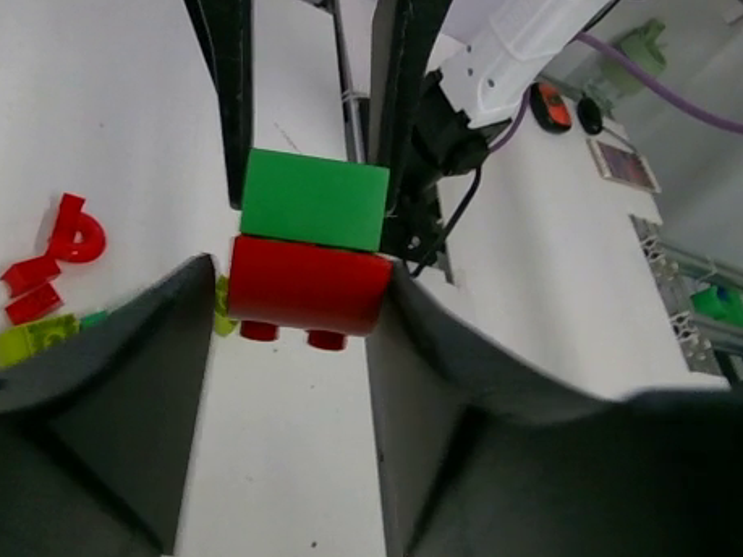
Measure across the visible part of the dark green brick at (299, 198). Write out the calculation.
Physical span ≈ 3.1 cm
Opposite edges: (245, 191), (383, 210)
Apparent span = √((383 − 245)² + (210 − 191)²) = 139 px
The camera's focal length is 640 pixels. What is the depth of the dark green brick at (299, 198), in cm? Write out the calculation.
Depth = focal length × physical span ÷ apparent span = 640 × 3.1 ÷ 139 = 14.3 cm
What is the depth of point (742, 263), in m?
1.111
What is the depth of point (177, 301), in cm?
11.3
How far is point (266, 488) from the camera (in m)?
0.436
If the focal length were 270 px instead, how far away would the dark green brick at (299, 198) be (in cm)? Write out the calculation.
Depth = focal length × physical span ÷ apparent span = 270 × 3.1 ÷ 139 = 6.0 cm
